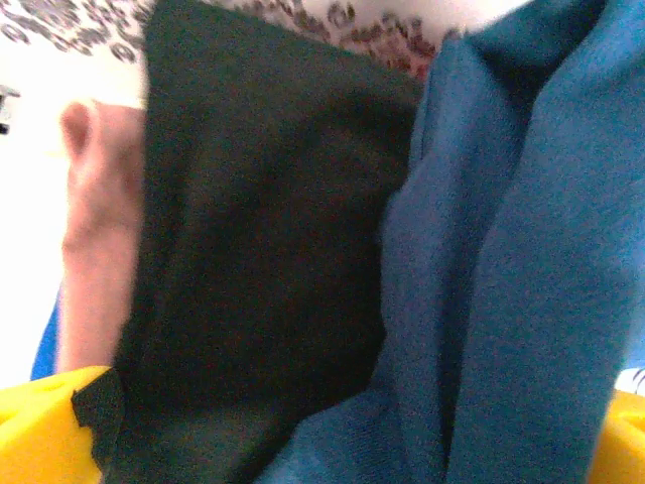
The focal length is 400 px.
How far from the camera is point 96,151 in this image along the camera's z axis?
98mm

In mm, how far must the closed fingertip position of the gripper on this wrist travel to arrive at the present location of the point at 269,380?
16

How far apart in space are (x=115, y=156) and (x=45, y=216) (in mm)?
202

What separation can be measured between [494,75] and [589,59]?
0.92 inches

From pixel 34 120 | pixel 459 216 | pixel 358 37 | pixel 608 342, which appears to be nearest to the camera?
pixel 608 342

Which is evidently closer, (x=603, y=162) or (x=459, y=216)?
(x=603, y=162)

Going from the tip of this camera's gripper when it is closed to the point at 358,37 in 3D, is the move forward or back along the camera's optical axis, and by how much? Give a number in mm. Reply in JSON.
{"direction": "forward", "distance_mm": 111}

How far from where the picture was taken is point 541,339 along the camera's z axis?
67 mm

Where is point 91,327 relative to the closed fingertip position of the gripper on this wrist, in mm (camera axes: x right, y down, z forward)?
(-57, -14, 5)

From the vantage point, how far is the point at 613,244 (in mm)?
63

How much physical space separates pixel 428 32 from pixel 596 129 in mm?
158

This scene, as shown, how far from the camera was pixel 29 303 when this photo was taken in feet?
0.80

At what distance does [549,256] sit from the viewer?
0.222ft

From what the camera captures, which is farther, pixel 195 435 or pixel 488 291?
pixel 195 435

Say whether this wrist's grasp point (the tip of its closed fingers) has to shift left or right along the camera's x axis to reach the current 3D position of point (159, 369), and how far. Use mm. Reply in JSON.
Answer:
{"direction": "left", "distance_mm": 39}

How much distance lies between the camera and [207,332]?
0.10 meters

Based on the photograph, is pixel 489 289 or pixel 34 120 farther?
pixel 34 120

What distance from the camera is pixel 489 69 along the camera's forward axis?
91 millimetres

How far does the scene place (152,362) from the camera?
0.10 meters

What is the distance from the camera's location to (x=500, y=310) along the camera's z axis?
0.237 ft

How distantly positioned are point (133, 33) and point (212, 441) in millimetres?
220

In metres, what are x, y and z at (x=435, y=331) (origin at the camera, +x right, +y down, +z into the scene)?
(0.026, 0.018, 0.084)

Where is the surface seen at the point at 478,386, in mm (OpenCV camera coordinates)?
(30, 27, 74)

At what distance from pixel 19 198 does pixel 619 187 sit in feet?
1.03

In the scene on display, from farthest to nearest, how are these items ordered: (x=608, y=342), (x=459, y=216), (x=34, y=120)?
(x=34, y=120), (x=459, y=216), (x=608, y=342)

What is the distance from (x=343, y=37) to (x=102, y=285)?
17.2 centimetres

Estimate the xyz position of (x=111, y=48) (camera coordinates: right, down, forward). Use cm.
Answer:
(-12.0, -11.5, 23.0)
